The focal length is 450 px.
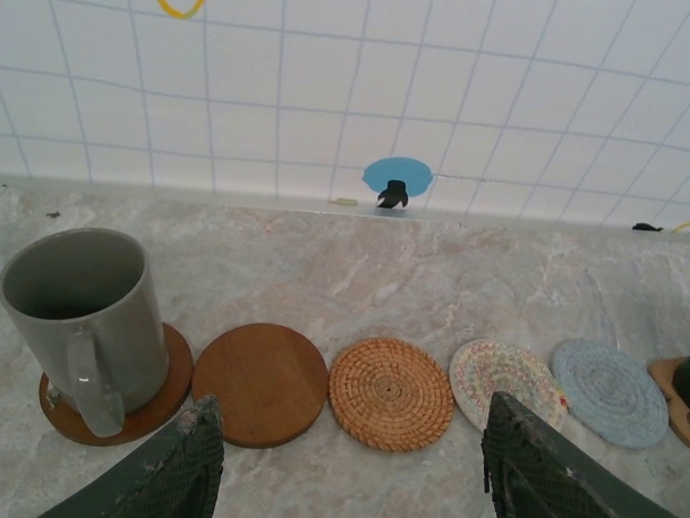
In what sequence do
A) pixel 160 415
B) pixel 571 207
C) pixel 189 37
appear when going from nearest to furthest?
pixel 160 415, pixel 189 37, pixel 571 207

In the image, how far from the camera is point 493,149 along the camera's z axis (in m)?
0.555

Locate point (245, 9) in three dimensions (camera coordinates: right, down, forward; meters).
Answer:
(-0.098, -0.244, 0.435)

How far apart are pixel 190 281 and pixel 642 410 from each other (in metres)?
0.437

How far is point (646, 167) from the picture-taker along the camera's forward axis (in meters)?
0.583

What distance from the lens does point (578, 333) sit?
45.8 centimetres

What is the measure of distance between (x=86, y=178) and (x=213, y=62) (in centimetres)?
22.9

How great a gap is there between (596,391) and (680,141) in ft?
1.213

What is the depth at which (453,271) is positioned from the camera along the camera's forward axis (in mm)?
502

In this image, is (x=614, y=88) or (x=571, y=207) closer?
(x=614, y=88)

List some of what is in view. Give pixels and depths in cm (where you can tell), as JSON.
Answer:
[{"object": "rattan coaster", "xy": [391, 393], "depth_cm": 37.2}, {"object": "blue woven coaster", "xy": [606, 390], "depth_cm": 40.2}, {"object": "marbled table", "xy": [326, 273], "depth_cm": 47.2}, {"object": "grey mug", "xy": [88, 314]}, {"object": "pale woven coaster", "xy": [508, 376], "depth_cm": 39.8}, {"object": "bare wooden coaster", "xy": [260, 382], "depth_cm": 35.6}]

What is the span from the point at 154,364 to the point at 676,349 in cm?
50.9

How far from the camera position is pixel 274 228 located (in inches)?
20.18

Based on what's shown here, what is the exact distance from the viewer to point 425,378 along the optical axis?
15.25 inches

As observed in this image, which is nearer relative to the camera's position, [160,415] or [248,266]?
[160,415]

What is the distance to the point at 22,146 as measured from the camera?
51.9 cm

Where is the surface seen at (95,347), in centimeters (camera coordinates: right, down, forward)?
(-14.1, 5.0, 24.9)

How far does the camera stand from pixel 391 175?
1.883 feet
